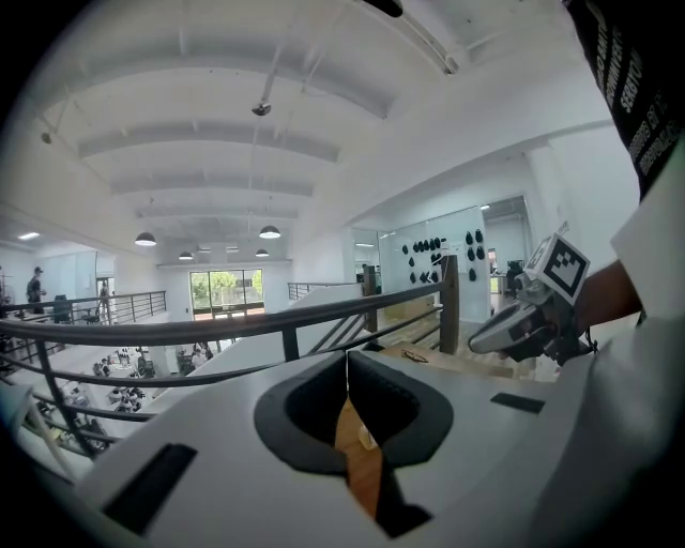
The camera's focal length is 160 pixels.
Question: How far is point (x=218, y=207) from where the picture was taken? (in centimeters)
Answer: 401.9 cm

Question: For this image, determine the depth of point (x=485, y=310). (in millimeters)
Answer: 2542 mm

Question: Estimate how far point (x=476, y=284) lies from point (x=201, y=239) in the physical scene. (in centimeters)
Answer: 783.0 cm

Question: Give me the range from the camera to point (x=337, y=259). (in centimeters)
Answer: 375.5 cm

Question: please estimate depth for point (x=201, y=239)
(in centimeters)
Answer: 442.4 cm

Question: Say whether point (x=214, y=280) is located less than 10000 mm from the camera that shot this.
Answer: yes

